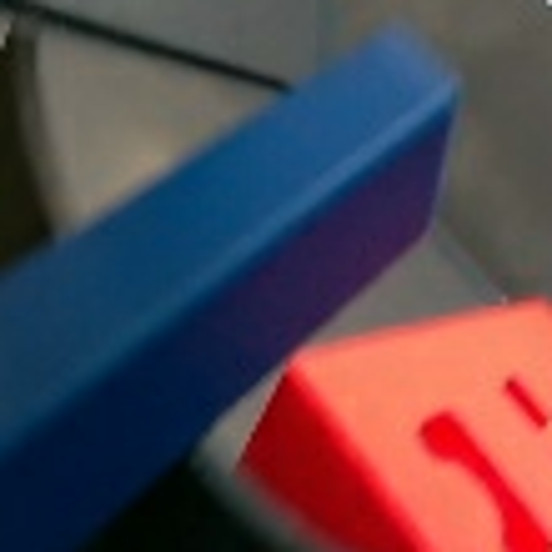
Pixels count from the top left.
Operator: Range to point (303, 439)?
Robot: 20.2 cm.
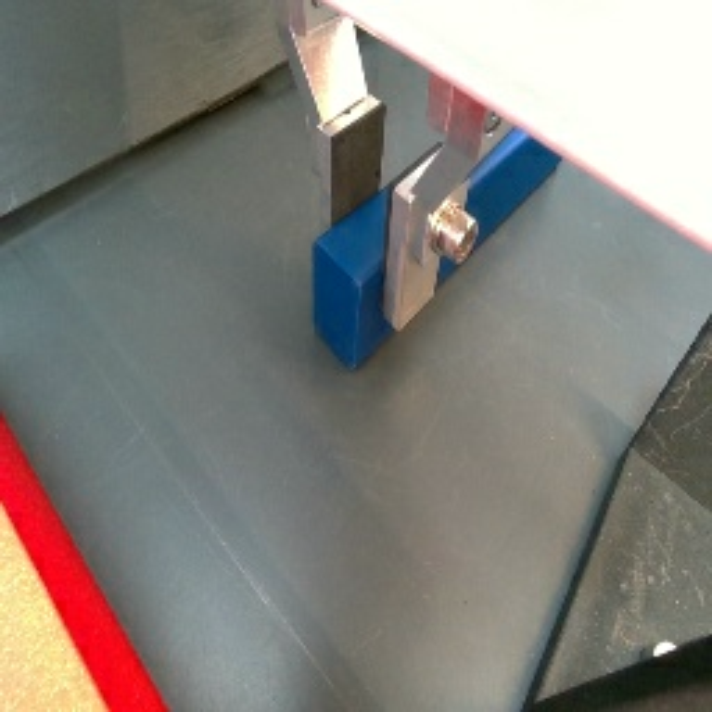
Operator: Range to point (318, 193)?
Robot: 19.5 cm.
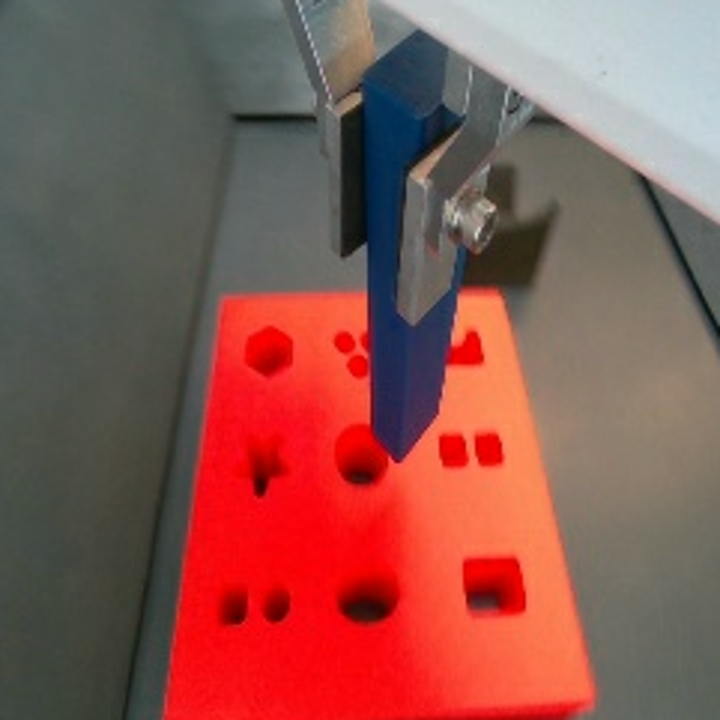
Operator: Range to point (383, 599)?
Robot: 29.9 cm.
